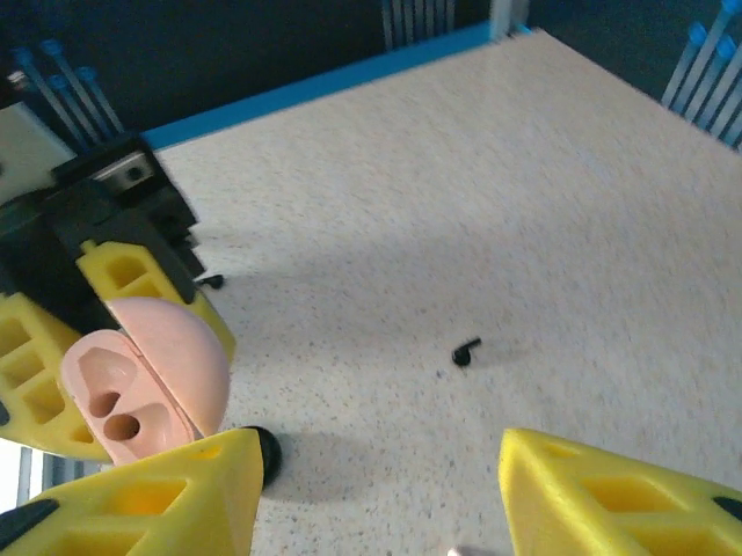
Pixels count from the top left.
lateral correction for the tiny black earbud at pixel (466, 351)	right
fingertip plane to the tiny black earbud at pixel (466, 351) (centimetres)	24.4
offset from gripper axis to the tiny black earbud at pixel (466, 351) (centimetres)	7.5 right and 14.5 down
